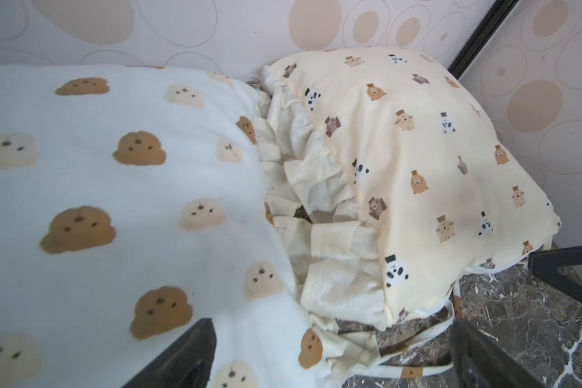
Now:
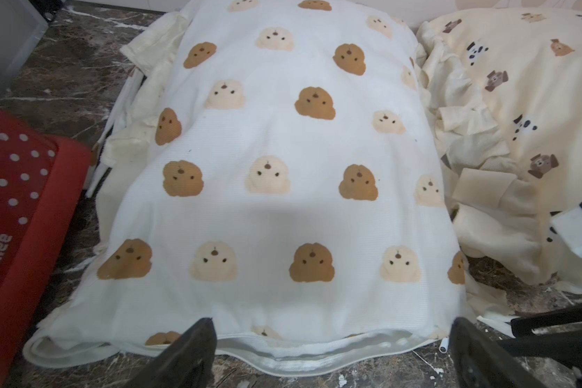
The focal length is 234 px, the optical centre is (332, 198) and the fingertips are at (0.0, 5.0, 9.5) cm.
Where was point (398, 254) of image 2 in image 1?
[232, 371]
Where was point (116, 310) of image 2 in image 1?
out of view
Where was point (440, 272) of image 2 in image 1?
[289, 362]
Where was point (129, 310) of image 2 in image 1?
out of view
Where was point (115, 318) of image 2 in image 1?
out of view
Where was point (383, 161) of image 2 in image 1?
[199, 264]
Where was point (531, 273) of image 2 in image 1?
[379, 322]
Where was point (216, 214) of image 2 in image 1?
out of view
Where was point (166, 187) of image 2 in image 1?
out of view
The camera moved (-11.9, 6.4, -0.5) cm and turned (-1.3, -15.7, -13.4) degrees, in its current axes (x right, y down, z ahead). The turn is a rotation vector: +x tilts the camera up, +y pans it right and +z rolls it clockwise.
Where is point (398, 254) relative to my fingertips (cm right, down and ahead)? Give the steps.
Same point in image 1: (232, 371)
Lens distortion: small
Without the rotation = (232, 371) rotated by (1.3, 15.7, 13.4) degrees = (270, 330)
Parallax in x = 270 - 398 = -128 px
Pixels from centre = 270 - 332 = -62 px
Depth = (focal length * move right - pixels from centre * move ahead) / parallax = (234 * (-11.9) - (-62) * (-0.5)) / (-128) = (-2784.6 - 31) / (-128) = -2815.6 / (-128) = 22.0 cm
Right of the camera: about 6.3 cm
Down from the camera: about 4.9 cm
Offset = (right, down, depth) - fingertips = (6.3, 4.9, 22.0) - (0.0, 5.0, 9.5) = (6.3, -0.1, 12.5) cm
If I closed now, would that point be between the fingertips? no
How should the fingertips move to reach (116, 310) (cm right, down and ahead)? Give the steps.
Same point in image 1: out of view, so can't triangulate
Depth: about 19.1 cm
Right of the camera: about -17.7 cm
Down from the camera: about 8.5 cm
Offset = (right, down, depth) - fingertips = (-17.7, 8.5, 19.1) - (0.0, 5.0, 9.5) = (-17.7, 3.5, 9.6) cm
If I closed now, would that point be between the fingertips? no
